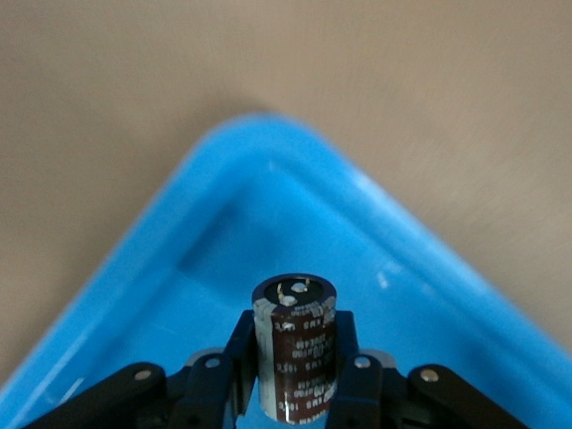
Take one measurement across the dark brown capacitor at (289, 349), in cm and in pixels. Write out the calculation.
Physical size ~ 2.7 cm
Edge pixels: (257, 349), (336, 349)
Size in pixels = 336 - 257 = 79 px
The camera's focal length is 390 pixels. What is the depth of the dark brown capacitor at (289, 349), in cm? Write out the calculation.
Distance = focal length * physical size / size in pixels = 390 * 2.7 / 79 = 13.3 cm
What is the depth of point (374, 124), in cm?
18.6
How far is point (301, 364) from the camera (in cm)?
12.8
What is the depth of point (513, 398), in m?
0.232
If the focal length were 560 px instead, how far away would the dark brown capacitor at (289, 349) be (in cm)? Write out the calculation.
Distance = focal length * physical size / size in pixels = 560 * 2.7 / 79 = 19.1 cm
